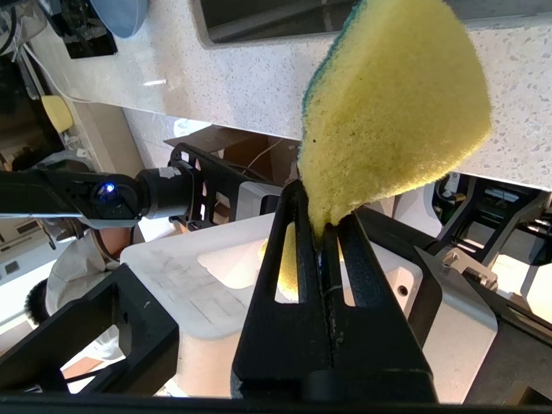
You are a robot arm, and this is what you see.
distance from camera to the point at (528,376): 30.2 centimetres
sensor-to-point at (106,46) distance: 67.4 centimetres
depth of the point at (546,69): 20.0 centimetres
